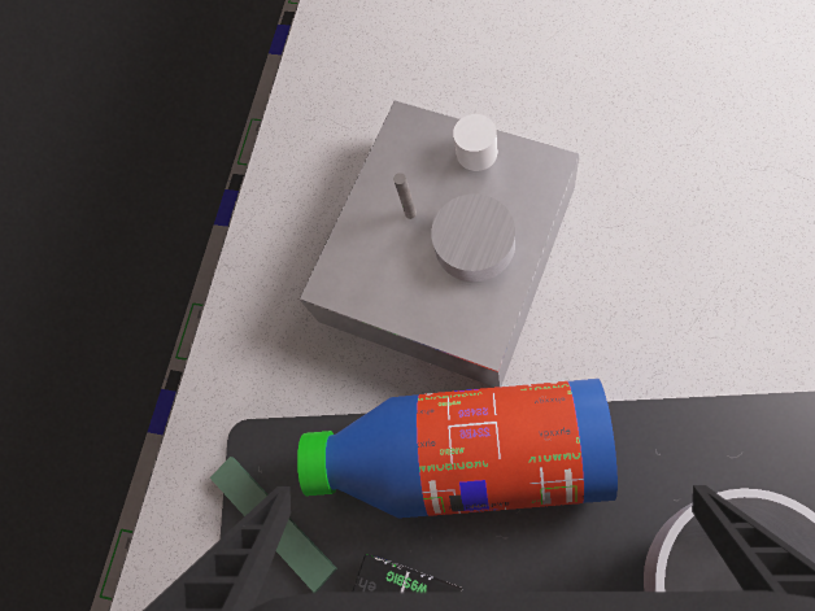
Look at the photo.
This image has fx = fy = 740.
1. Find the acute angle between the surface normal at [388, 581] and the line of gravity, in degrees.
0
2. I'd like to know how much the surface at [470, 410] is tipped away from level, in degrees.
31
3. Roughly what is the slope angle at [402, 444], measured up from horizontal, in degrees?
3
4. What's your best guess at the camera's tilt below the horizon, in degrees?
70
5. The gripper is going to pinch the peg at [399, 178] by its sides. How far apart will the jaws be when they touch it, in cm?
0.6
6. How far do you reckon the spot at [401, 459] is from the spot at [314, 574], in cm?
8.7
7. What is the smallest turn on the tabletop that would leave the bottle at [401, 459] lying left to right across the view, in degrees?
3
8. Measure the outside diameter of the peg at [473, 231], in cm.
4.2
